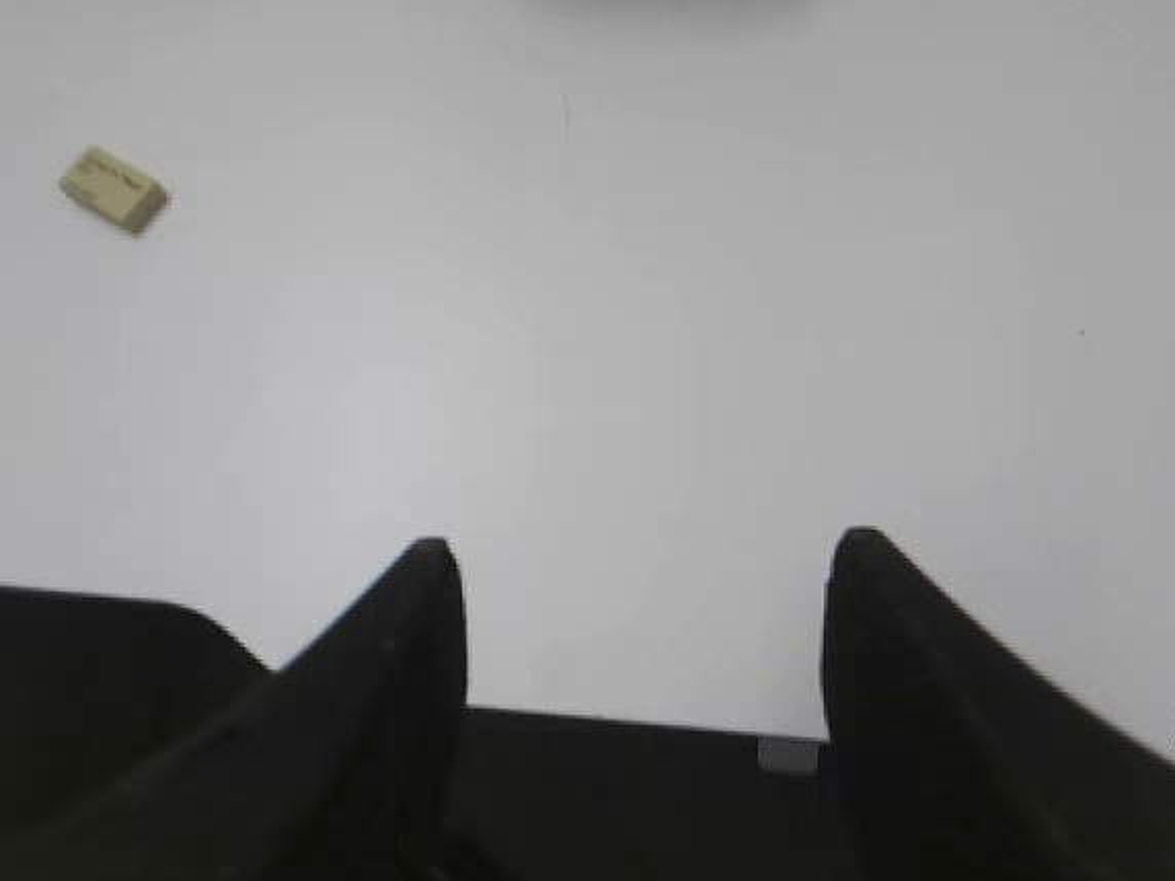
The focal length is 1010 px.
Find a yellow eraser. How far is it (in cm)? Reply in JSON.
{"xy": [103, 183], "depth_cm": 38.1}
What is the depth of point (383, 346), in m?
0.37
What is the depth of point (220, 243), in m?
0.39
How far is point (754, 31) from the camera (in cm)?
42.4
